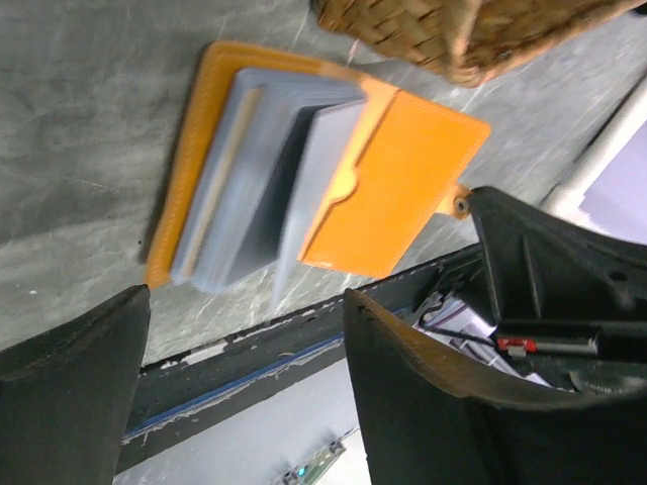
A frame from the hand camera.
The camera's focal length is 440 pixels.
With respect to the gripper, is the orange cover located at column 410, row 161 located on the left or on the right?
right
How far off is the orange cover located at column 410, row 161 from whoever took this picture (m)? Leave out the unit.
0.215
